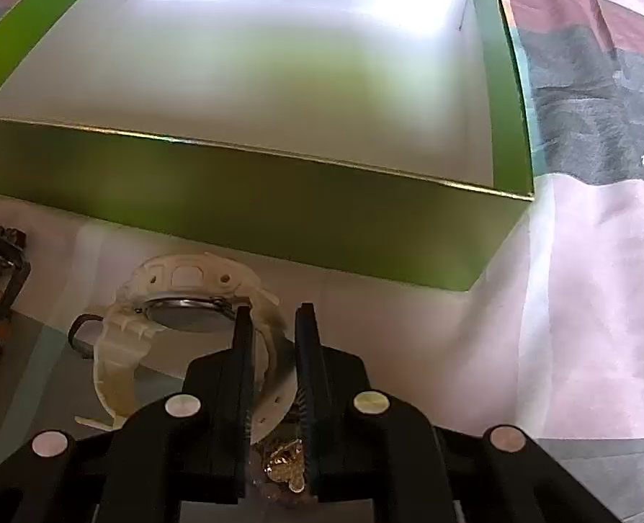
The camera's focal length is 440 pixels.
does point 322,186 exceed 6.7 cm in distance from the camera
Yes
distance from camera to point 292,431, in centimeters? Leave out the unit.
16.1
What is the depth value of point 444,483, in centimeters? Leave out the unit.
6.2
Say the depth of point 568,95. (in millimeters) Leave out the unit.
235
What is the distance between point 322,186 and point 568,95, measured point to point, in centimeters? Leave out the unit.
19.8
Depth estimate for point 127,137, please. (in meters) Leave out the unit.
0.136
